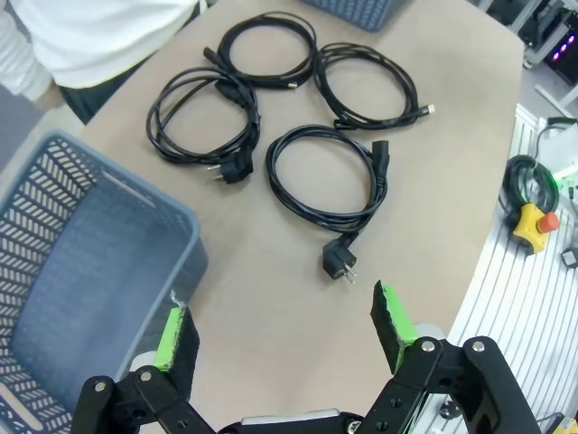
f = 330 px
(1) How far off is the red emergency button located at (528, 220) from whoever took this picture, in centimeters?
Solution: 53.7 centimeters
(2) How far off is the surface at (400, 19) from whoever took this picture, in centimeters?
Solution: 54.5 centimeters
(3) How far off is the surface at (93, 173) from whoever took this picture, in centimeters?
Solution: 34.3 centimeters
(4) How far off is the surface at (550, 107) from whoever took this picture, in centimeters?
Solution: 150.0 centimeters
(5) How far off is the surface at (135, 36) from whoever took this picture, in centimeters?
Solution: 42.2 centimeters
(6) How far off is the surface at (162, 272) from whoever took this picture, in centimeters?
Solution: 36.9 centimeters
